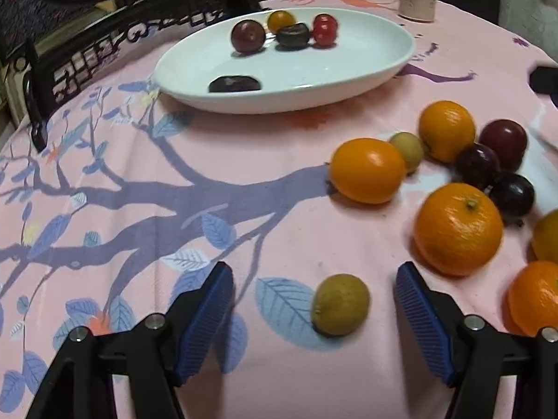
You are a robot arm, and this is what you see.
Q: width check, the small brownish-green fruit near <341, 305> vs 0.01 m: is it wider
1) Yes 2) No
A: 1) Yes
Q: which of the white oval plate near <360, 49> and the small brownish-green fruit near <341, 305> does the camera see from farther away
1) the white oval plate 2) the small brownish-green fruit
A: 1) the white oval plate
